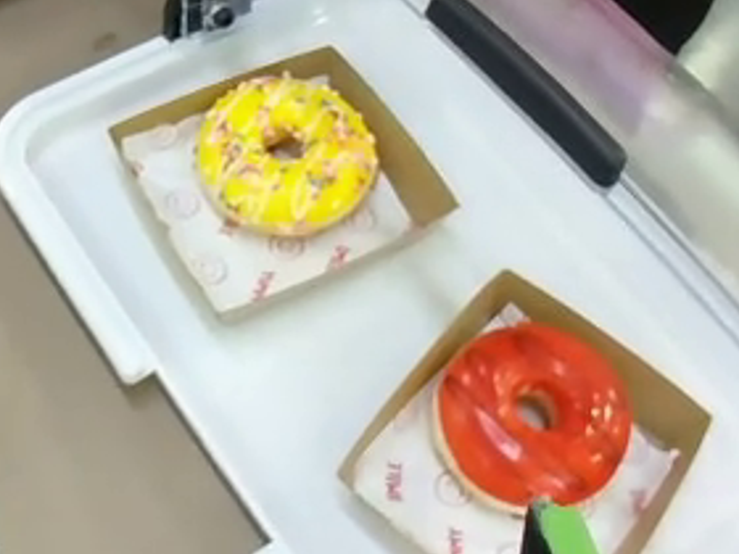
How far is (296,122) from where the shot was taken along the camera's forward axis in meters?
0.50

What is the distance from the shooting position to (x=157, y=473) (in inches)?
17.01

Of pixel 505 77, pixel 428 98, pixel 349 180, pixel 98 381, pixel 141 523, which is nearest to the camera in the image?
pixel 505 77

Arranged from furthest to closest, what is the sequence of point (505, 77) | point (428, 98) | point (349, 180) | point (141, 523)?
point (428, 98)
point (349, 180)
point (141, 523)
point (505, 77)

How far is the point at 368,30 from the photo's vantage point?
58.9 cm

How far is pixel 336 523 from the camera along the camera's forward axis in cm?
42.7

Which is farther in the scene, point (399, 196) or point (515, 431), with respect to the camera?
point (399, 196)

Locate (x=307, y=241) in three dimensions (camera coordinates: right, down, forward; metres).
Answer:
(-0.032, -0.019, 0.501)

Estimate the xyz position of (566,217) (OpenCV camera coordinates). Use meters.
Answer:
(0.113, -0.033, 0.538)

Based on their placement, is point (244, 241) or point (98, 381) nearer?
point (98, 381)

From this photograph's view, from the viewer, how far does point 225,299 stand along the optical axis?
47.6 centimetres

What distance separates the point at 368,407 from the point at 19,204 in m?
0.20

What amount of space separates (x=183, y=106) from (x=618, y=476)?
0.981ft

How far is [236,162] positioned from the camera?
0.48m

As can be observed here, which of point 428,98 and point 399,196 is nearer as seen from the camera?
point 399,196

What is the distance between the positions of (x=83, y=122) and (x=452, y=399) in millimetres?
254

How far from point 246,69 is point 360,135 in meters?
0.10

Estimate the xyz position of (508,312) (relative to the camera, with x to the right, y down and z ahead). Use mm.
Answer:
(71, 18, 486)

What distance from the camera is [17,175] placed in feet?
1.55

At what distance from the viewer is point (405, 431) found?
1.494 ft

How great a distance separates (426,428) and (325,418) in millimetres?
49

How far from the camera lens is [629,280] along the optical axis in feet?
1.72

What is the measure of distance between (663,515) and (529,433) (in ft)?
0.31
